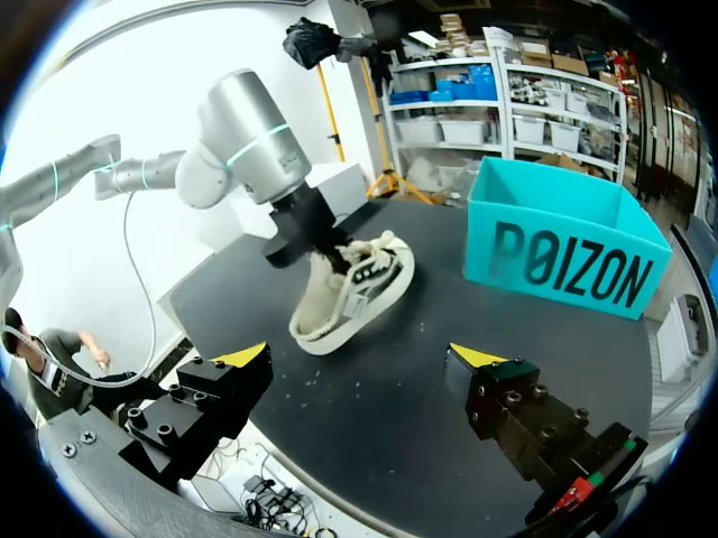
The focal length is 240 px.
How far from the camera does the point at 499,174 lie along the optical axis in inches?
18.89

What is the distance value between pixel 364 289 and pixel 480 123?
202.8 cm

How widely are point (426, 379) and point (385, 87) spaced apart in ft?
7.905

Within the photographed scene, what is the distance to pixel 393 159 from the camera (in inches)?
94.66

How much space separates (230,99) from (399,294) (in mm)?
371

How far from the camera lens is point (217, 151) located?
0.780 feet

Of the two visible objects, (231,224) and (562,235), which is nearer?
(562,235)

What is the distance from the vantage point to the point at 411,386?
274mm

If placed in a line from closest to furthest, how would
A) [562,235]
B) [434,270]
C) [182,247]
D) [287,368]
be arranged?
[562,235] → [287,368] → [434,270] → [182,247]

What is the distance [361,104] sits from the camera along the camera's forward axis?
78.26 inches

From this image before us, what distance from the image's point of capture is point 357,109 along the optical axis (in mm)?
1992

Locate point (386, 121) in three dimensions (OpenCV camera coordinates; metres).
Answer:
(0.267, -1.513, 2.137)

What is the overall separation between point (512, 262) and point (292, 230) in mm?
334

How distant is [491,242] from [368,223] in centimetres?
37.8

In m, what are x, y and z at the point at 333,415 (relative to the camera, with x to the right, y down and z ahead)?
(-0.035, 0.192, 0.261)

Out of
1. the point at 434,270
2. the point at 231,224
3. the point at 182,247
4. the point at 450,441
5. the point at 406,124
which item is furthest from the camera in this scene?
the point at 406,124

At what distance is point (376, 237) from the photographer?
0.585 meters

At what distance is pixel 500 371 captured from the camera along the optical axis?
0.072 m

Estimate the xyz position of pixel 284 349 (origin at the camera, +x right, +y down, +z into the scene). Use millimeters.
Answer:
(-128, 138, 366)

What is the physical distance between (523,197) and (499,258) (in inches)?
11.01

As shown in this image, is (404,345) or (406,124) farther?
(406,124)

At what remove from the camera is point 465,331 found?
0.320 meters

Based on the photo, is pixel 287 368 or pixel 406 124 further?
pixel 406 124
